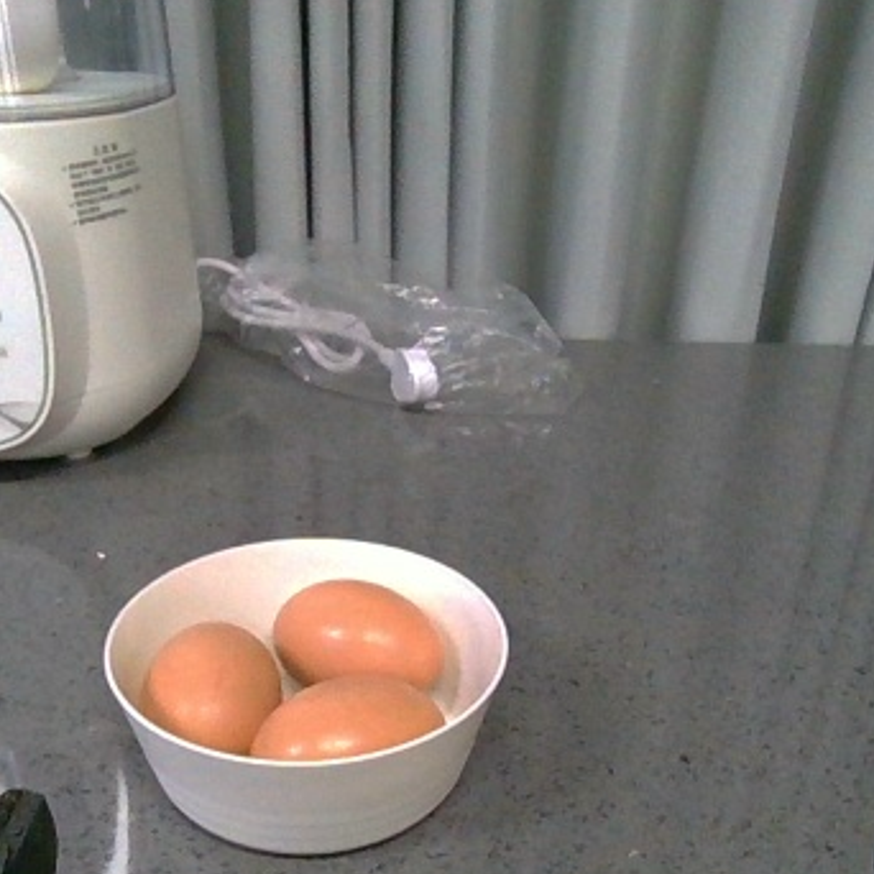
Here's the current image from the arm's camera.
The separation between the fingertips and the white bowl seen at (359, 801) measures 0.173m.
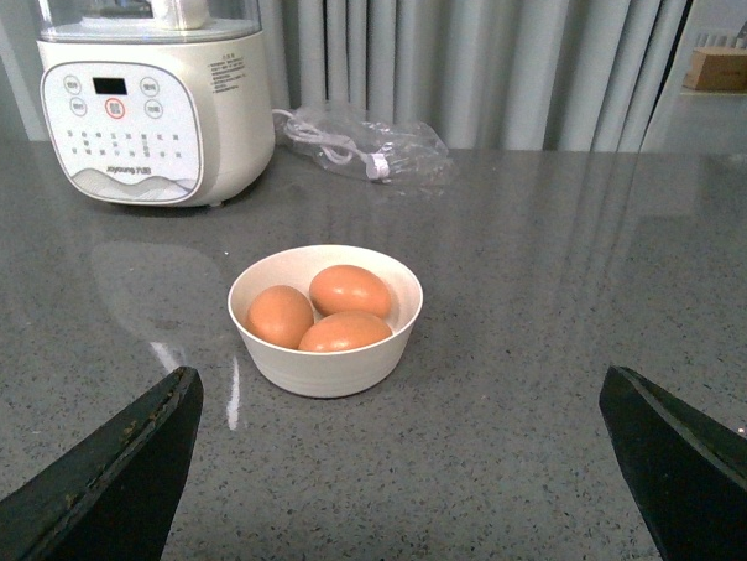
The separation between the fingertips and the white bowl seen at (349, 372) measures 0.174m.
